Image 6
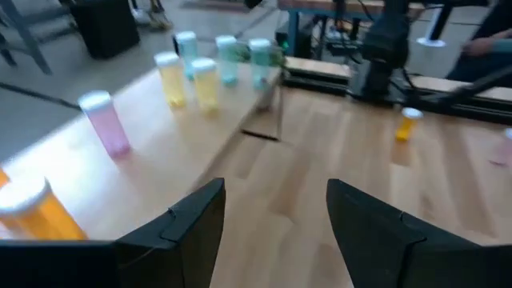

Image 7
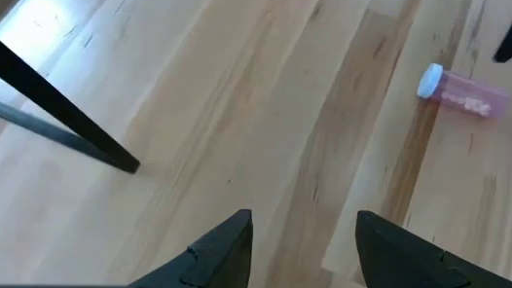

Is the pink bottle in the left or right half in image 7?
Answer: Right
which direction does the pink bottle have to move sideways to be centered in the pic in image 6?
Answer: Right
